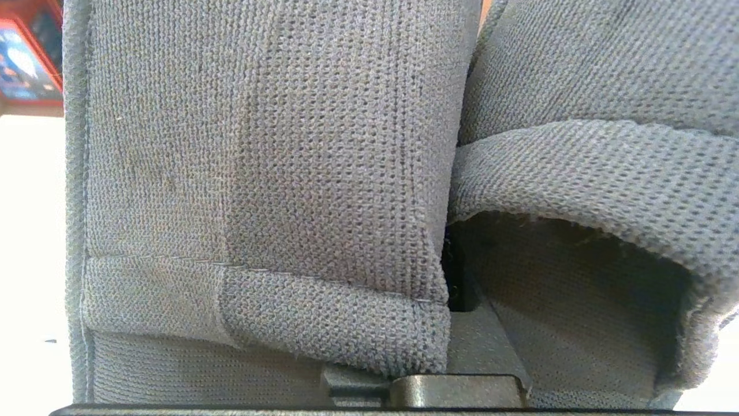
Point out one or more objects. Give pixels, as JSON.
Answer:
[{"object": "slippers", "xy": [277, 173]}]

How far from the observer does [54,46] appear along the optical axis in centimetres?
69.3
